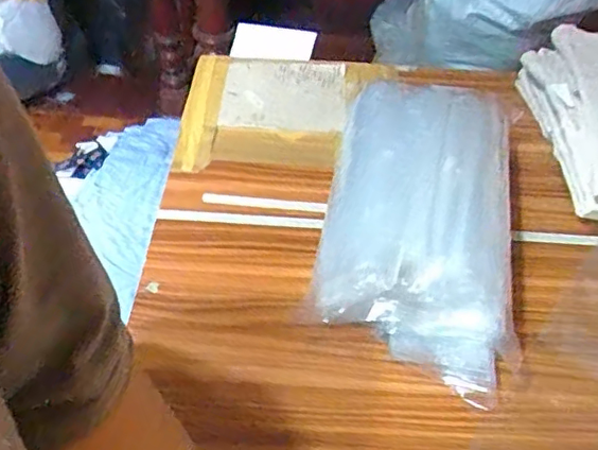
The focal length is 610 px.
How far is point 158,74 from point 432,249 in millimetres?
1683

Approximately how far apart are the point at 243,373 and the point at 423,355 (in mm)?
159

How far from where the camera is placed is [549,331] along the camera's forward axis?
569 mm

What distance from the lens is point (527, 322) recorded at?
0.575 metres

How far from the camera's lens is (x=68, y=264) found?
1.060ft

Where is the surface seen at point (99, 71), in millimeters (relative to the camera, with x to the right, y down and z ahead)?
(-734, -562, 2254)

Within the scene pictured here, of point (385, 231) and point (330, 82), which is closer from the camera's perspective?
point (385, 231)

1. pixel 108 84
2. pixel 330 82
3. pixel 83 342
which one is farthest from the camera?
pixel 108 84

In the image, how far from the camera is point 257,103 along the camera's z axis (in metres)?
0.754

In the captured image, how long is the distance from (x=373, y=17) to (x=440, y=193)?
1413 mm

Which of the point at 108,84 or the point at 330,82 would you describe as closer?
the point at 330,82

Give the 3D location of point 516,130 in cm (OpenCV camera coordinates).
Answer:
(26.4, -11.5, 74.4)

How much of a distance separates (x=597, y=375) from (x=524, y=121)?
331mm

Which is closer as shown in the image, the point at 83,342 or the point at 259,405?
the point at 83,342

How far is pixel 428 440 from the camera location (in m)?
0.499

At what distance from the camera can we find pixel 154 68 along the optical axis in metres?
2.033

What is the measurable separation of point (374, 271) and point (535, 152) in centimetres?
34.5

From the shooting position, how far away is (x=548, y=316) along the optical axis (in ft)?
1.898

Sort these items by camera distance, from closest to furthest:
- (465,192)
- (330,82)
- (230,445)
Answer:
(230,445)
(465,192)
(330,82)

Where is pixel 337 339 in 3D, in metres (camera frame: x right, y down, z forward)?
(0.035, 0.103, 0.556)

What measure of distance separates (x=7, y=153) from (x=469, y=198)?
39.8 cm

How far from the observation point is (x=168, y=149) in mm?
1159

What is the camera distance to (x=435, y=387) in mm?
526
